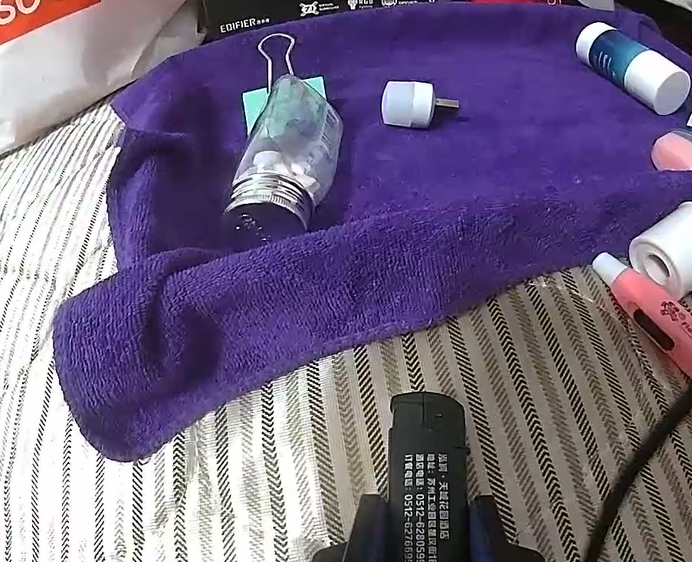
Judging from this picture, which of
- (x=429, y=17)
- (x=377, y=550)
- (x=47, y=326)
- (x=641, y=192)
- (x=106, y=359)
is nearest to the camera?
(x=377, y=550)

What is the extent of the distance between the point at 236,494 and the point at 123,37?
1.062 ft

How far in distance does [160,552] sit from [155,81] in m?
0.23

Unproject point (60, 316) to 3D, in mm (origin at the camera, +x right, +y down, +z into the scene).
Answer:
(-84, 5, 119)

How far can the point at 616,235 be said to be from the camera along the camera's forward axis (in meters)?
0.15

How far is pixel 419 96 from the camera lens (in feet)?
0.70

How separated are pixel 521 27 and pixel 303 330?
27.3 cm

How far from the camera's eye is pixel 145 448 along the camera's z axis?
134 millimetres

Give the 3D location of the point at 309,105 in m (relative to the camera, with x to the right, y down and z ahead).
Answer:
(-0.018, -0.076, 0.193)

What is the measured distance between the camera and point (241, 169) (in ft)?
0.55

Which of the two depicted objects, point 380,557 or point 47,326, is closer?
point 380,557

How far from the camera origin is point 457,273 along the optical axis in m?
0.14

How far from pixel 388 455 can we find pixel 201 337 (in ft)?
0.21

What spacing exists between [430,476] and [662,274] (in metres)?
0.11

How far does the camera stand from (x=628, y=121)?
8.90 inches

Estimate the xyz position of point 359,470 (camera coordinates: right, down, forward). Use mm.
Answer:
(3, 53, 124)

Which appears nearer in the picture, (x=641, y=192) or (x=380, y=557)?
(x=380, y=557)

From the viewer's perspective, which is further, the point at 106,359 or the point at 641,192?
the point at 641,192

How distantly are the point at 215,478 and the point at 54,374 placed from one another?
0.296 feet

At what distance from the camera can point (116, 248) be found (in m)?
0.16

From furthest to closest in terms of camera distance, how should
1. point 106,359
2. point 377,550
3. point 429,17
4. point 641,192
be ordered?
1. point 429,17
2. point 641,192
3. point 106,359
4. point 377,550

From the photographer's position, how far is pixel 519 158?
202mm

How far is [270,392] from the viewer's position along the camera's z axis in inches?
5.70
